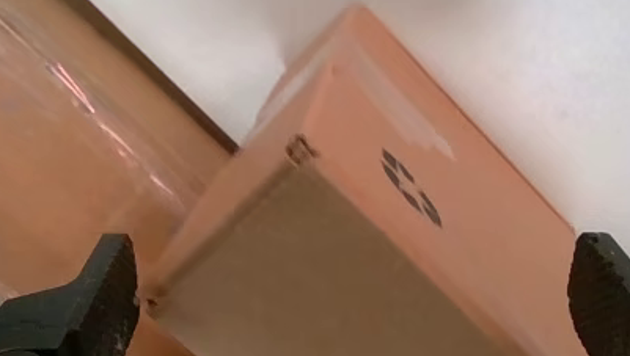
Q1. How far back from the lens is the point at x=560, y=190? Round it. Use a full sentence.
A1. The range from the camera to the point at x=560, y=190 is 37 centimeters.

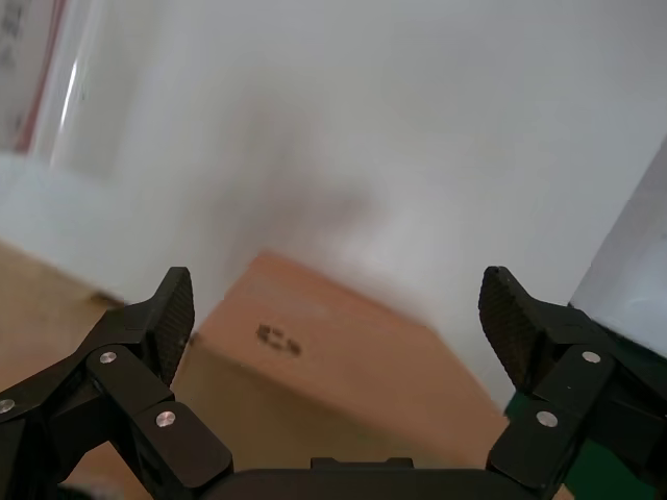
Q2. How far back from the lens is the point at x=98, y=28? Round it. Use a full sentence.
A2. The range from the camera to the point at x=98, y=28 is 32 centimeters.

